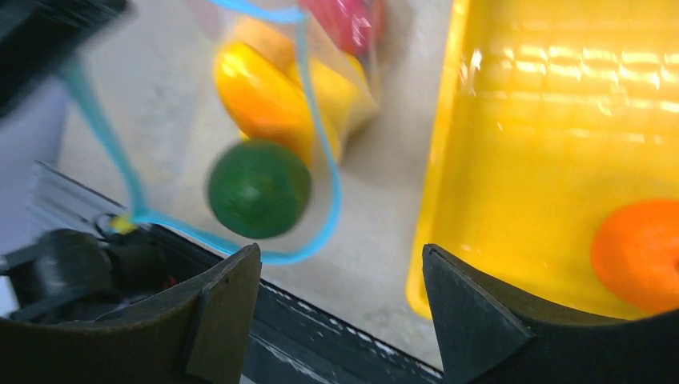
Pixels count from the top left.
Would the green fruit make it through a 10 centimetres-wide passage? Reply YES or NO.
YES
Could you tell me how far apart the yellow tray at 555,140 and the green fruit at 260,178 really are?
23.4 centimetres
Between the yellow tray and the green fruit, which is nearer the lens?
the green fruit
